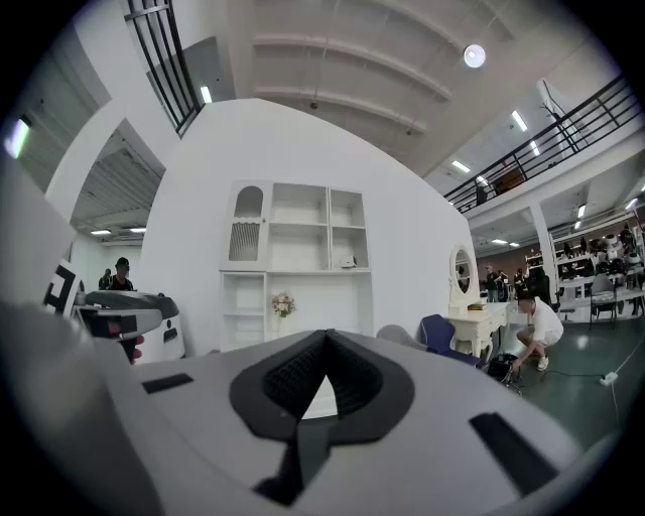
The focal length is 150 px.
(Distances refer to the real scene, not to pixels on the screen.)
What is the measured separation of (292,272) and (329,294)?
393 mm

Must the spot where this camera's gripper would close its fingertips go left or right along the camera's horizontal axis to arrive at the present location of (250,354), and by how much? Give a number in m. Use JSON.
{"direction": "left", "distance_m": 0.034}

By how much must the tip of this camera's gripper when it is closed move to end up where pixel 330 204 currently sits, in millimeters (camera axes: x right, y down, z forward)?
(40, -426, 958)

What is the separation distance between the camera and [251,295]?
102.4 centimetres

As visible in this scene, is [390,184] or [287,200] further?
[390,184]

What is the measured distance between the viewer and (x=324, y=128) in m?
1.522

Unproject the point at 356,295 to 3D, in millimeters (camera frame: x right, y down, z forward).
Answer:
(256, 334, 1231)

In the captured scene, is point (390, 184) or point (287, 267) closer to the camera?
point (287, 267)

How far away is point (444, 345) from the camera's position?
118.2 cm

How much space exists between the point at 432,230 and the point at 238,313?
206.4cm

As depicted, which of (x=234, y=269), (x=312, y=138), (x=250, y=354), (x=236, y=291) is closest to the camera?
(x=250, y=354)

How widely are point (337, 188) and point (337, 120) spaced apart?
152.23 inches

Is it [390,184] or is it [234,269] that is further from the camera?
[390,184]

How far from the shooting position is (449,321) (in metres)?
1.304

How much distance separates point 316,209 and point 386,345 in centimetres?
129.2

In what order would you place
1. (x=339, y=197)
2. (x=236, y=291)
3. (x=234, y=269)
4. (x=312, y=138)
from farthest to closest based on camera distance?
1. (x=312, y=138)
2. (x=339, y=197)
3. (x=236, y=291)
4. (x=234, y=269)

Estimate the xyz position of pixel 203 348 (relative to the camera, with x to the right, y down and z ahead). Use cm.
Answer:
(-93.3, 70.6, 86.8)

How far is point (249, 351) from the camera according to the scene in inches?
2.87

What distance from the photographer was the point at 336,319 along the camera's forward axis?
1156 millimetres

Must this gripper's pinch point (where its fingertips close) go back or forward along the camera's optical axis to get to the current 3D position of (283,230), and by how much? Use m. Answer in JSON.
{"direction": "forward", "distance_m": 0.970}

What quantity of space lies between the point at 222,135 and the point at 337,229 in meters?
1.616

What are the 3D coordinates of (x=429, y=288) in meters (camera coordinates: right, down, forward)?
(1.102, 0.350, 1.410)

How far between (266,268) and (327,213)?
551 mm

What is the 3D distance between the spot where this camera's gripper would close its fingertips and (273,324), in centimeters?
102.2

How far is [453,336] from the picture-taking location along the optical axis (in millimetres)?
1206

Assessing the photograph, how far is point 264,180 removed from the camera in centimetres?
97.6

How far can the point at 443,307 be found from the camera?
1419 millimetres
